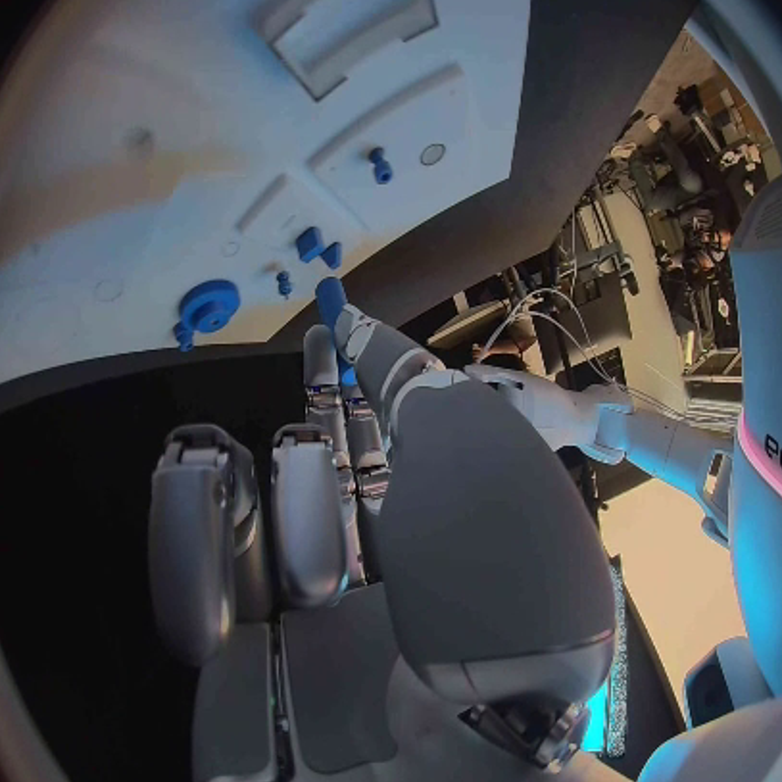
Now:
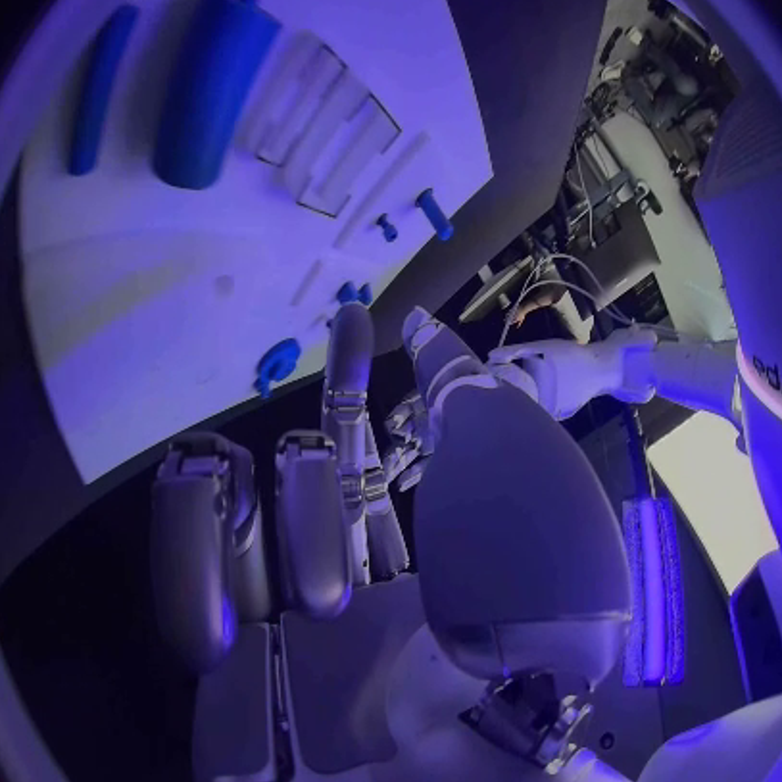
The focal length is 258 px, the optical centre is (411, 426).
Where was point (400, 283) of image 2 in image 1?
[376, 266]
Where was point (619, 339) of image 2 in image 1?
[598, 393]
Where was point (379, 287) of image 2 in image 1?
[353, 256]
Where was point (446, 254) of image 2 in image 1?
[432, 253]
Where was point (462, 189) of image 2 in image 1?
[474, 173]
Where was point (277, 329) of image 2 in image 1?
[211, 258]
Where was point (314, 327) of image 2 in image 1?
[261, 276]
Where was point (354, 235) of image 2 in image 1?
[337, 158]
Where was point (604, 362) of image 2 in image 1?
[581, 411]
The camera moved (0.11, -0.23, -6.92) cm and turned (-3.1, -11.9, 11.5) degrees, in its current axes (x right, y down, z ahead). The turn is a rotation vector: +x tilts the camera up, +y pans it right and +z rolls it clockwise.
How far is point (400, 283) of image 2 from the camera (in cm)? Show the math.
Match in image 1: (376, 266)
Lens distortion: too large to triangulate
Depth ≈ 40.1 cm
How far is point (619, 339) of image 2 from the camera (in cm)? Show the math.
Match in image 1: (598, 393)
Lens distortion: too large to triangulate
Depth ≈ 37.2 cm
